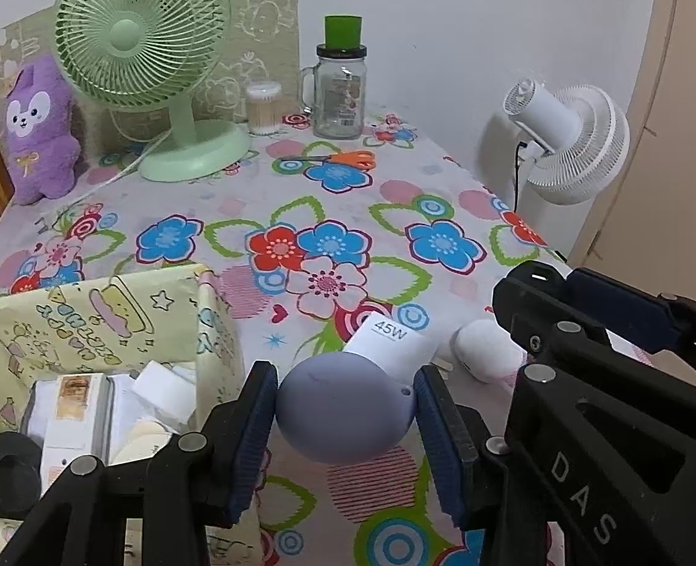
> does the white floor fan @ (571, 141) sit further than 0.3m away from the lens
yep
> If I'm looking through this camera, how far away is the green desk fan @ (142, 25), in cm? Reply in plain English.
Along the camera's viewing axis, the green desk fan @ (142, 25) is 26.4cm out.
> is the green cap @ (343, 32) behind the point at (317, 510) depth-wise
yep
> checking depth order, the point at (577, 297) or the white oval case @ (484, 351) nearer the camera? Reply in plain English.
Weighing the point at (577, 297) against the white oval case @ (484, 351) for camera distance, the nearer is the point at (577, 297).
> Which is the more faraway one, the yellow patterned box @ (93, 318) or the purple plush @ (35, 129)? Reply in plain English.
Comparing how far the yellow patterned box @ (93, 318) and the purple plush @ (35, 129) are from the camera, the farther is the purple plush.
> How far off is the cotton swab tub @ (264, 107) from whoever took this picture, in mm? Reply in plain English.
From the viewpoint of this photo, the cotton swab tub @ (264, 107) is 517mm away.
